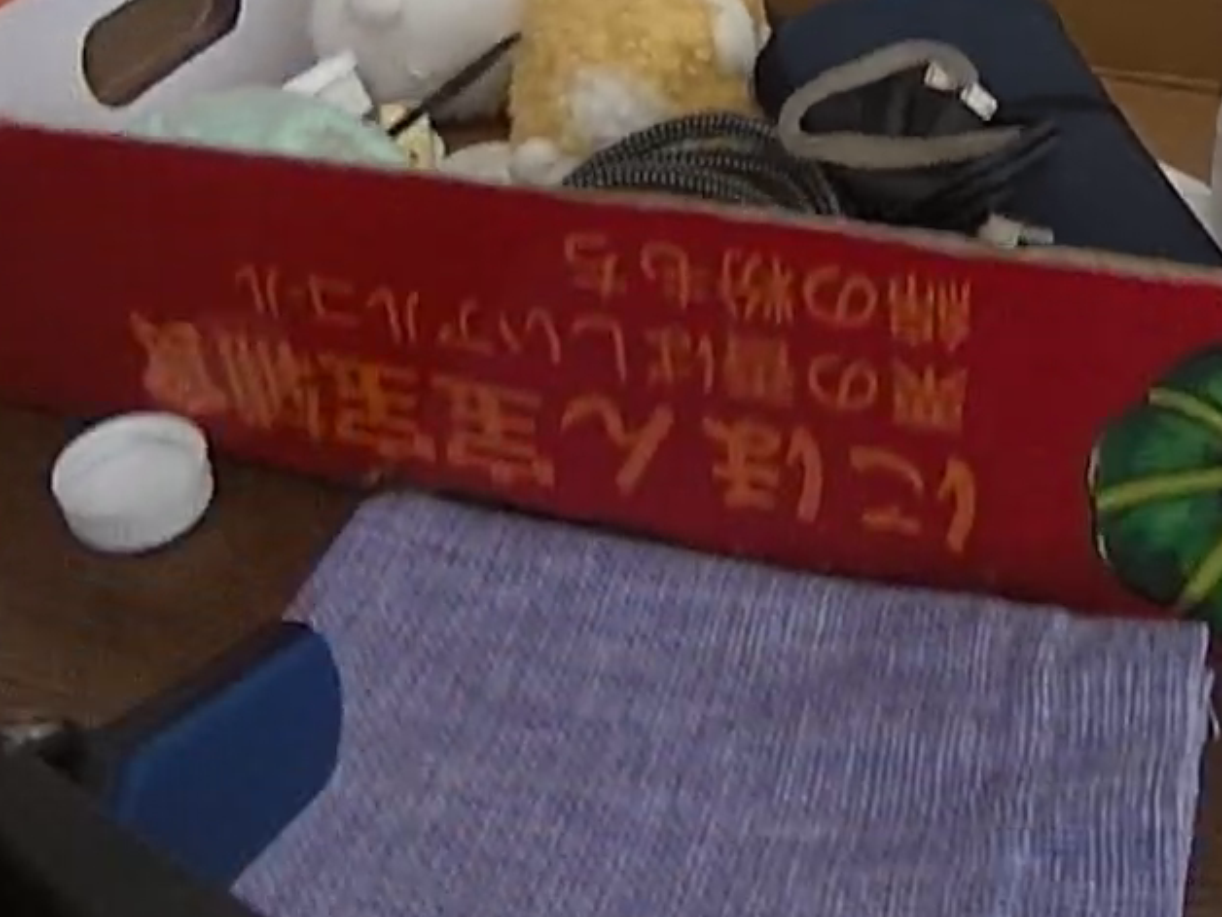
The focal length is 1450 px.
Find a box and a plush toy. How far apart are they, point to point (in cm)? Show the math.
Box: at (730, 380), depth: about 21.2 cm
Plush toy: at (643, 20), depth: about 30.9 cm
Difference across the image: about 7.6 cm
Depth difference = 30.9 - 21.2 = 9.7 cm
Total distance = sqrt(difference across the image^2 + depth difference^2) = sqrt(7.6^2 + 9.7^2) = 12.3 cm
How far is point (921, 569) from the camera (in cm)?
22.4
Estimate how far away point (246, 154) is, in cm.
21.2
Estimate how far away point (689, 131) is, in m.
0.297
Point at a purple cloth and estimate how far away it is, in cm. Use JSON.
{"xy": [633, 783], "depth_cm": 19.5}
